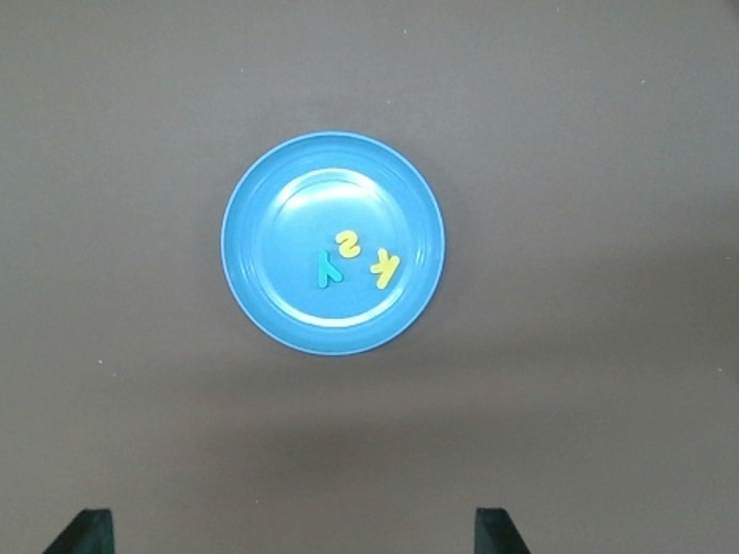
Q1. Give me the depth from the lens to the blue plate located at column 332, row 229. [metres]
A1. Close to 0.556m.

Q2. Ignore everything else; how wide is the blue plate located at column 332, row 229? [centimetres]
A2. Just about 19.6cm.

